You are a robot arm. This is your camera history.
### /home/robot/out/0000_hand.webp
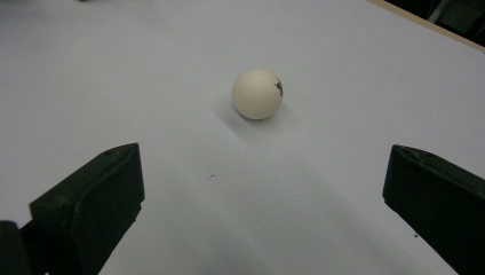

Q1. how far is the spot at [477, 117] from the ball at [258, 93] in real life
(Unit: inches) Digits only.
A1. 8.9

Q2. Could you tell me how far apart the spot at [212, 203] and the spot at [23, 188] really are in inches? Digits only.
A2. 4.4

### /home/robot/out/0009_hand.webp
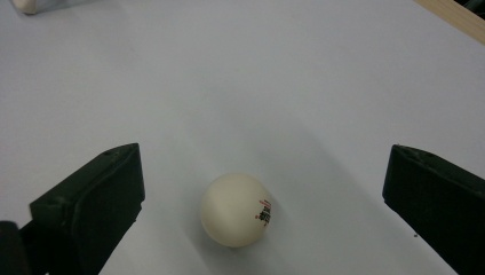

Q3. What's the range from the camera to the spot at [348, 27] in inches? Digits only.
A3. 9.9

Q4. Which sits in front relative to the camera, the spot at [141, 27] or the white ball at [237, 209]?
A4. white ball at [237, 209]

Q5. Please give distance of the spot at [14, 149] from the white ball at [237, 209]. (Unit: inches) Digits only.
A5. 6.1

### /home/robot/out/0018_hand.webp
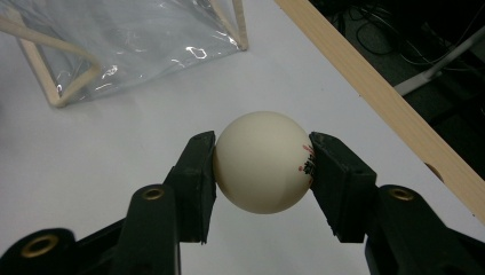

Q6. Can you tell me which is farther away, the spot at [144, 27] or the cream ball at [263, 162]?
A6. spot at [144, 27]

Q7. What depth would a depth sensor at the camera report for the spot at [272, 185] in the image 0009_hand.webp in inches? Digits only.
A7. 6.6

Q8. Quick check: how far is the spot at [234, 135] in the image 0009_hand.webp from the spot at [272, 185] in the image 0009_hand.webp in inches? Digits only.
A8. 1.7

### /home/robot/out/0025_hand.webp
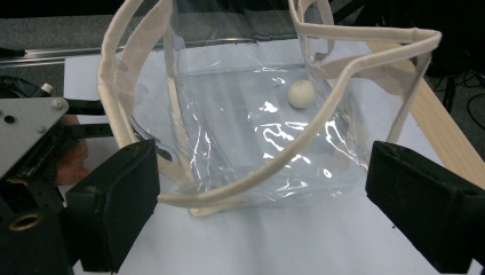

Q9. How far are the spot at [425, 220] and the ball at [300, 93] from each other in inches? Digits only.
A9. 12.6

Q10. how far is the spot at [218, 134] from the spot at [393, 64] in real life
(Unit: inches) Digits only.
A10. 8.3

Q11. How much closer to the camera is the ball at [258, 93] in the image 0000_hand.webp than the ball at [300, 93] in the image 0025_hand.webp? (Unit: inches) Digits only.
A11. 7.7

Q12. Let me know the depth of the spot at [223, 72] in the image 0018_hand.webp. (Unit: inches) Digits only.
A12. 13.0

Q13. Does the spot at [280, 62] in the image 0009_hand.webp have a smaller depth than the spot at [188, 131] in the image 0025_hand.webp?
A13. yes

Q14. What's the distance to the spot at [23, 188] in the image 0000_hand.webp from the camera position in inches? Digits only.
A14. 5.8

